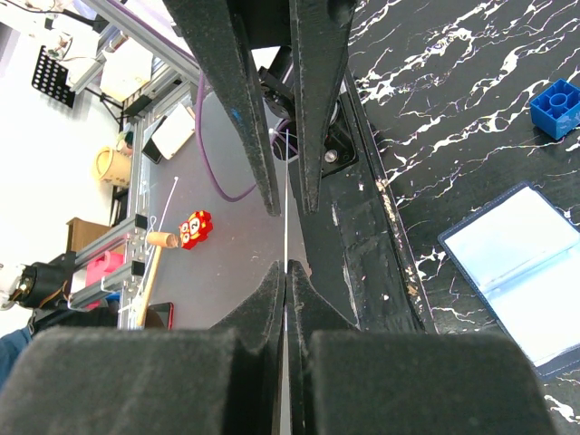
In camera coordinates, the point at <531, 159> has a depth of 36 centimeters.
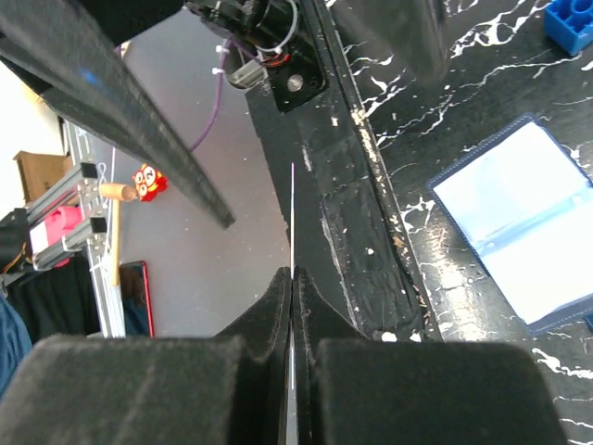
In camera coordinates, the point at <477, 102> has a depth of 32 centimeters.
